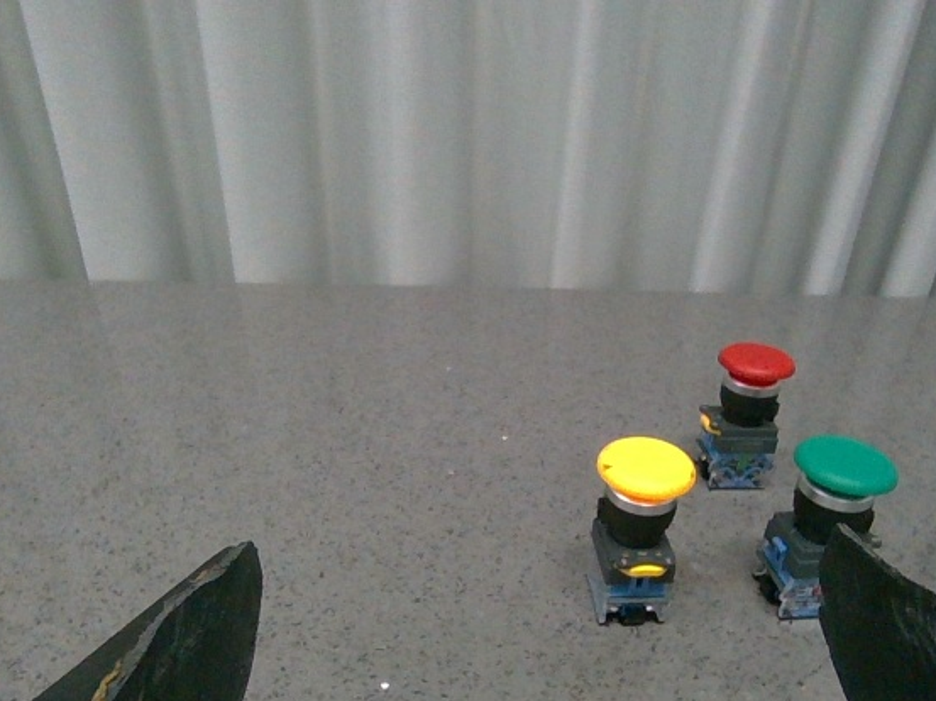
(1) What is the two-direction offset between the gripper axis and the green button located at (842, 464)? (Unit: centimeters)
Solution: Right 14.2 centimeters, down 8.2 centimeters.
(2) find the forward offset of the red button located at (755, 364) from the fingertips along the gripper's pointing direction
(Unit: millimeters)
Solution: Around 236 millimeters.
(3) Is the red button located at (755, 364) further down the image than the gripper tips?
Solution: No.
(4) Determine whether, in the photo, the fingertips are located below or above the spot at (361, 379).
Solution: Below.
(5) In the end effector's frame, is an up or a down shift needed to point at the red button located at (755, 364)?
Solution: Down.
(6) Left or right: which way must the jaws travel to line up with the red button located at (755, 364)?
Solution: Right.
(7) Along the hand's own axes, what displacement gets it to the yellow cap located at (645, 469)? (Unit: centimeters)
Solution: Right 6.2 centimeters, down 8.2 centimeters, forward 14.2 centimeters.
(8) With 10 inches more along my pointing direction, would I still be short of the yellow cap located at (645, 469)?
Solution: No.
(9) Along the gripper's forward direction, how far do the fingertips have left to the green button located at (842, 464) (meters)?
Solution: Around 0.146 meters.
